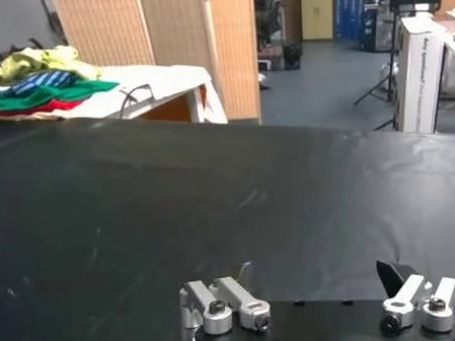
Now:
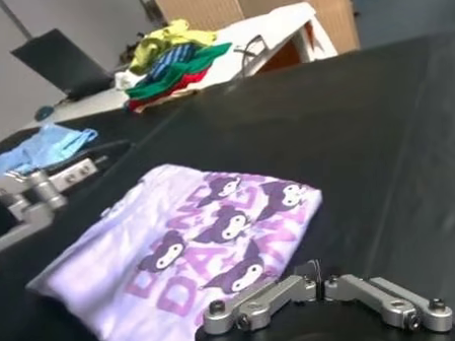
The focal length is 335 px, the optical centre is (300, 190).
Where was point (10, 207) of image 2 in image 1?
out of view
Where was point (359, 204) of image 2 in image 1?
[147, 244]
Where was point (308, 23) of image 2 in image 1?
[202, 86]
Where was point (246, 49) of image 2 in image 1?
[130, 93]
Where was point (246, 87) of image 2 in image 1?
[114, 128]
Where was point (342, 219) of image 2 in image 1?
[127, 254]
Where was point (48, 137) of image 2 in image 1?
out of view
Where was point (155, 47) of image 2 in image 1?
[28, 65]
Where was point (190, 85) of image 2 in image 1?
[56, 111]
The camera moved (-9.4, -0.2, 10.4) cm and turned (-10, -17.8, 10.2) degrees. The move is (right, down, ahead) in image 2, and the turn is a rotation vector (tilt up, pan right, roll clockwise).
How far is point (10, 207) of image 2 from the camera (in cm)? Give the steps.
Same point in image 1: out of view, so can't triangulate
Estimated depth ≈ 20.0 cm
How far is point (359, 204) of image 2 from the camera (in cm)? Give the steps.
Same point in image 1: (147, 244)
Lens distortion: small
Corrected for the turn = (147, 244) rotated by (10, 17.8, -10.2) degrees = (267, 198)
Parallax in x = 267 − 359 = -92 px
Pixels from centre = 267 − 300 = -33 px
Depth = (focal length × move right − pixels from centre × move ahead) ÷ parallax = (335 × (-9.4) − (-33) × 10.4) ÷ (-92) = (-3149 − (-343.2)) ÷ (-92) = -2805.8 ÷ (-92) = 30.5 cm
